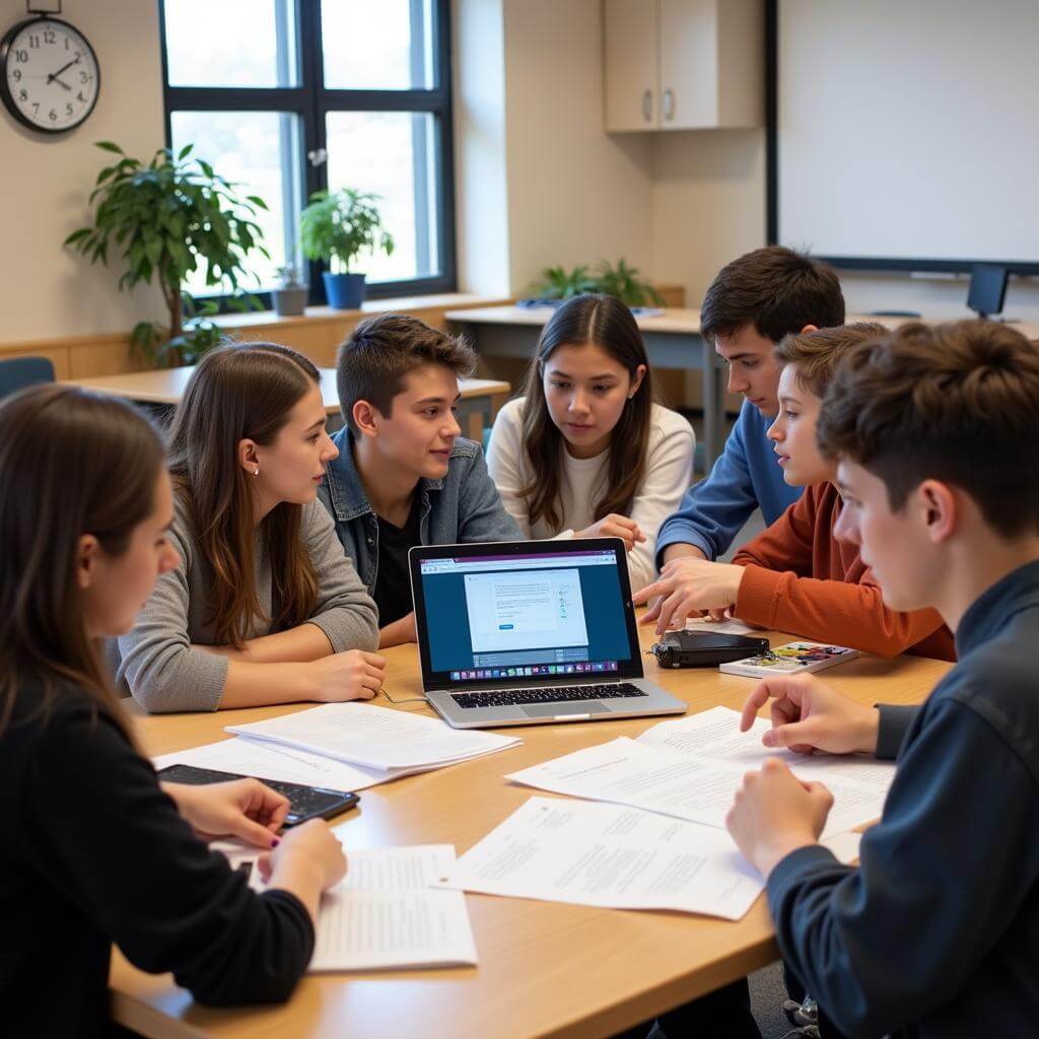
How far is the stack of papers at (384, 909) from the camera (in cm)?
123.3
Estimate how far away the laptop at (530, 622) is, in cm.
193.8
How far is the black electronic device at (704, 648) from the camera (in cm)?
202.7
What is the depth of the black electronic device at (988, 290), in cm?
584.0
